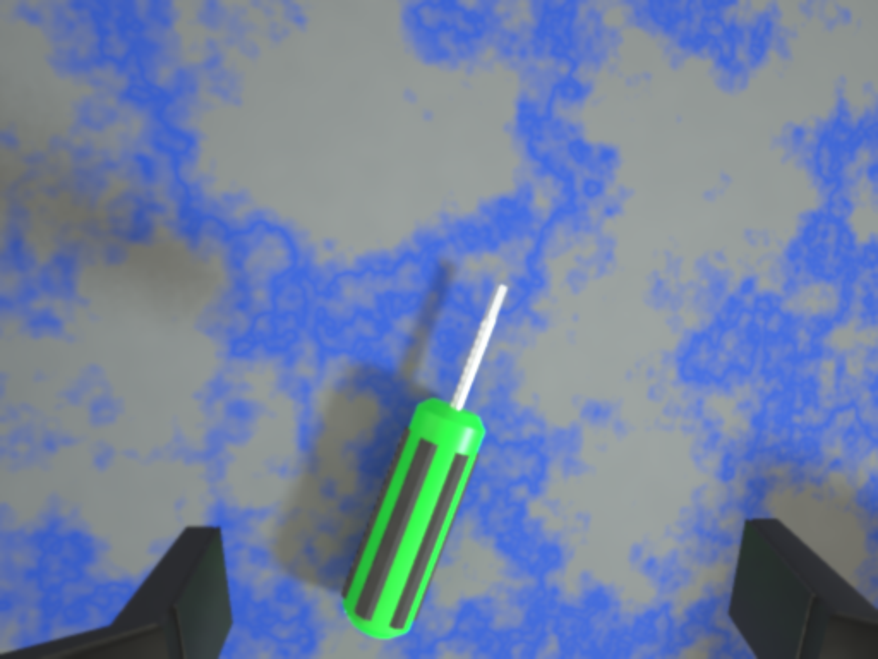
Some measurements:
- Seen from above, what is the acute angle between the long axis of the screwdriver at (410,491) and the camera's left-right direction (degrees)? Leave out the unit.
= 68
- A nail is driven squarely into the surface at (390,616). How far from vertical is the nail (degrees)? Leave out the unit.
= 8
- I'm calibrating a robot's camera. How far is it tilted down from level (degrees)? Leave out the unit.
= 76
